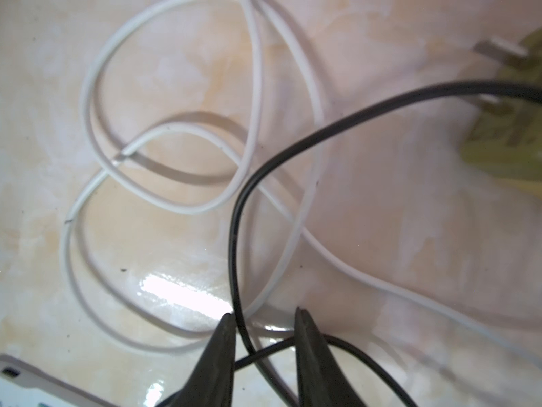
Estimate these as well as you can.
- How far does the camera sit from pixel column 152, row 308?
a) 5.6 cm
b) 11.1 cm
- b)
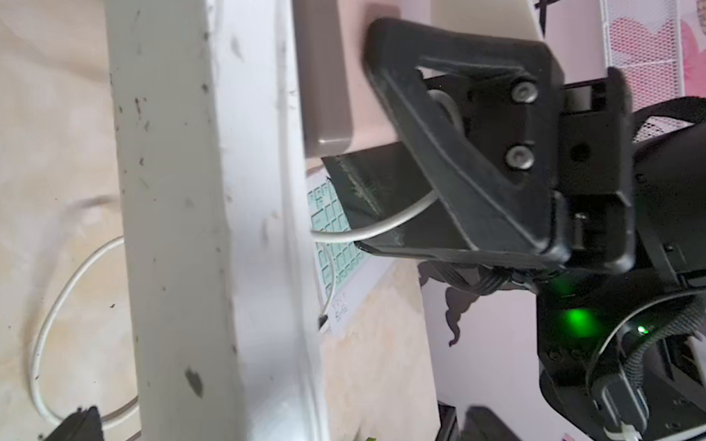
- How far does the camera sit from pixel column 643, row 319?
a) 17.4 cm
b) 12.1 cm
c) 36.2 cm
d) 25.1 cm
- d)
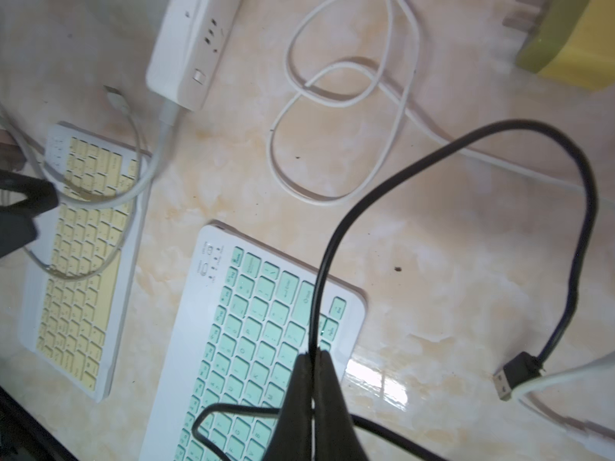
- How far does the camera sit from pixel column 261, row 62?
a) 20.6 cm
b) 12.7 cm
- a)
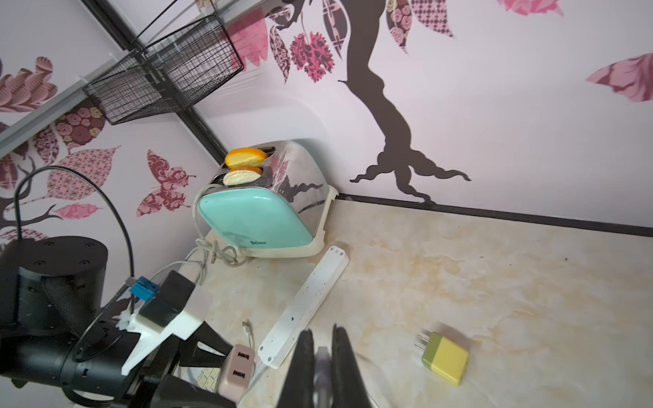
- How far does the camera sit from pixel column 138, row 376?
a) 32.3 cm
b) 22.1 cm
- b)
